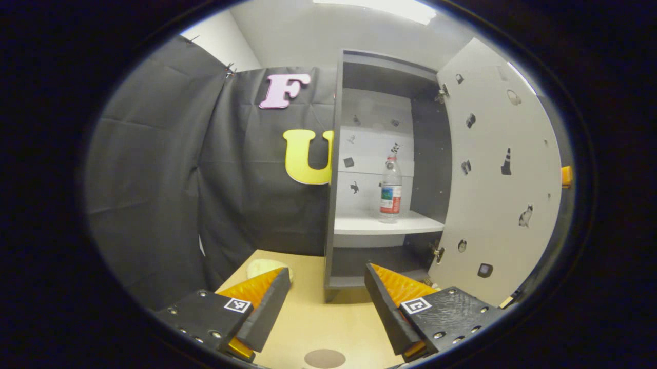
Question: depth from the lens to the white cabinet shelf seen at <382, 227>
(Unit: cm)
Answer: 42.5

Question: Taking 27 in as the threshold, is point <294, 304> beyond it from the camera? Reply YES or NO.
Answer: NO

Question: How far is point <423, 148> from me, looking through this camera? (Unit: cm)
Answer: 57.6

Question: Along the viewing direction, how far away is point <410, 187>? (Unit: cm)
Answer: 66.6

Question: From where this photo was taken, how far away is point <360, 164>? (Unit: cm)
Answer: 67.2

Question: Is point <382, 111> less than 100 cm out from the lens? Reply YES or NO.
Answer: YES

